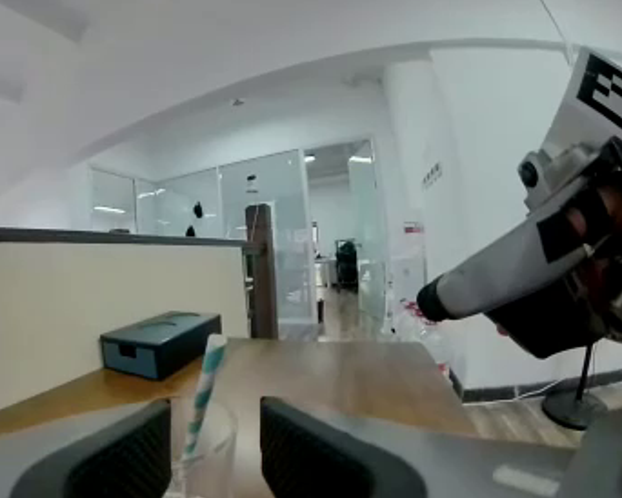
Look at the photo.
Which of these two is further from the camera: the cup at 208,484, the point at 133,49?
The point at 133,49.
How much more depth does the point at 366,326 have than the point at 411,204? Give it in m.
0.48 m.
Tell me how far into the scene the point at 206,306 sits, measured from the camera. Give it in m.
0.82 m.
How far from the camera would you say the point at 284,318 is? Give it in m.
3.72 m.
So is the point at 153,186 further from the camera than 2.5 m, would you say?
Yes.
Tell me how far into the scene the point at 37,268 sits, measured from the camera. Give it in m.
0.29 m.
